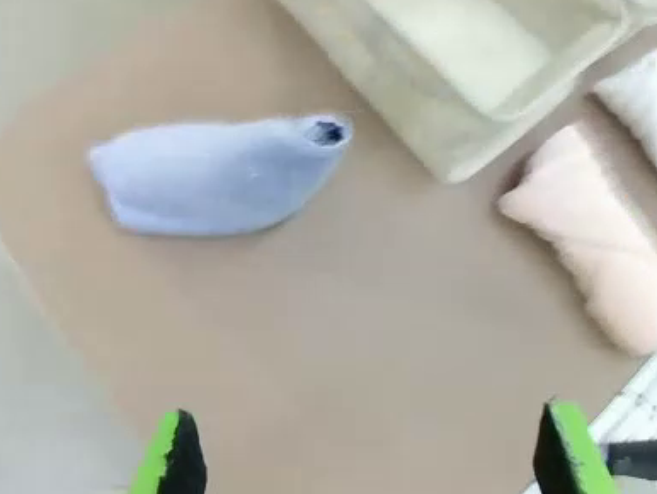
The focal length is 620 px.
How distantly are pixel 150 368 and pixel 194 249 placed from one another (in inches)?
4.48

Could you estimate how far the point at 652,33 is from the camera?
2.183 feet

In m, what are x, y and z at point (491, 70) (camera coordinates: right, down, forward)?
(0.169, -0.186, 0.614)

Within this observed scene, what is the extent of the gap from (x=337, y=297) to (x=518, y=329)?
0.18 m

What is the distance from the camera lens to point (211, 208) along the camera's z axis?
492 mm

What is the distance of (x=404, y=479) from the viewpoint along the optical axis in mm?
535

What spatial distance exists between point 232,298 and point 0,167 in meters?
0.26

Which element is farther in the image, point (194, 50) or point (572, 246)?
point (194, 50)

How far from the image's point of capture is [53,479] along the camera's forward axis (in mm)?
1290

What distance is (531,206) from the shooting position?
541mm

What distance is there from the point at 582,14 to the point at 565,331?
321 mm

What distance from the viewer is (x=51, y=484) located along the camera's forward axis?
128.7 centimetres

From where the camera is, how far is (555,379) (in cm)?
56.8

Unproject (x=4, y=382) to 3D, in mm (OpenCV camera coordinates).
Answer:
(-778, 319, 1313)

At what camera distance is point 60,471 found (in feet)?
4.25

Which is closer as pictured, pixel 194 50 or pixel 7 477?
pixel 194 50

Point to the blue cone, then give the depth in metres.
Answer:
(218, 172), 0.447 metres

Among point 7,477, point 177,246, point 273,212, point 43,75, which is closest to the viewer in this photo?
point 273,212
